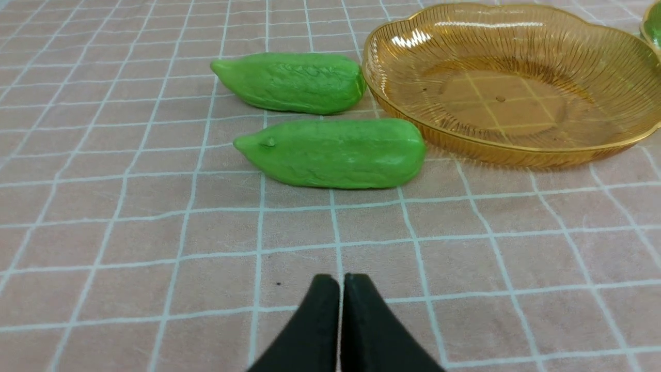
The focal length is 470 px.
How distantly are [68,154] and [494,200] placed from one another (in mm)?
315

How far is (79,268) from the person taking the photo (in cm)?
27.3

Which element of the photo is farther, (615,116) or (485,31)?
(485,31)

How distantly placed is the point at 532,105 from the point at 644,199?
0.121 meters

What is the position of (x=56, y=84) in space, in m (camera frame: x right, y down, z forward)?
(-0.256, -0.099, 0.434)

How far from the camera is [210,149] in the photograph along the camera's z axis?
360 millimetres

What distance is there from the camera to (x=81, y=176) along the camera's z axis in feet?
1.099

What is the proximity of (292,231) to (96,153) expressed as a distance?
17.4cm

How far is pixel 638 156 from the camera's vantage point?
35.7cm

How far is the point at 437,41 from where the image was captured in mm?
452

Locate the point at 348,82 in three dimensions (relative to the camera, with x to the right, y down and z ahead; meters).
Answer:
(0.012, -0.088, 0.373)

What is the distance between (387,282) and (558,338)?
9.3cm

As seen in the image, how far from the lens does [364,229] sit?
11.72 inches

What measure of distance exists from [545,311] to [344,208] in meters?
0.133

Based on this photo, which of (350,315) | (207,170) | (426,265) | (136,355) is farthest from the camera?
(207,170)

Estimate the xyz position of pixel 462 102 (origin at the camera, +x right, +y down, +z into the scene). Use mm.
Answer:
(113, -78, 406)

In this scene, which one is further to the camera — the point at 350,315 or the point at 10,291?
the point at 10,291

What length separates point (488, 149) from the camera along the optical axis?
1.077ft

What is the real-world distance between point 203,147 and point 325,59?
0.392 feet

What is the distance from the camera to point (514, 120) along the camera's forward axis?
0.386 meters

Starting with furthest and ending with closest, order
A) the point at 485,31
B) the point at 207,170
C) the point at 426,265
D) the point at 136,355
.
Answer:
the point at 485,31 > the point at 207,170 > the point at 426,265 > the point at 136,355

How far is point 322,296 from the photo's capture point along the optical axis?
0.100 meters

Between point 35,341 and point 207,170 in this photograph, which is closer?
point 35,341
